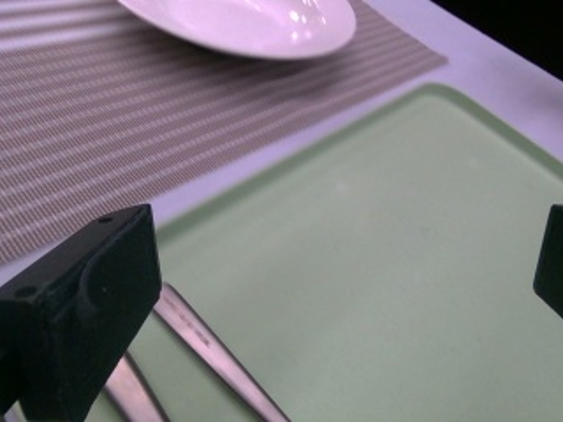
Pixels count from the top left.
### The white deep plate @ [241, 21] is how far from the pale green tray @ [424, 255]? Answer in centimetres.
26.0

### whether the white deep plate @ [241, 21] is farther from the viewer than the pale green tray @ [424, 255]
Yes

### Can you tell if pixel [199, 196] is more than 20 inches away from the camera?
No

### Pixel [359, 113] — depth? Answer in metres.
0.310

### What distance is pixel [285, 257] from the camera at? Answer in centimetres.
20.5

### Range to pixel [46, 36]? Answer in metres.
0.278

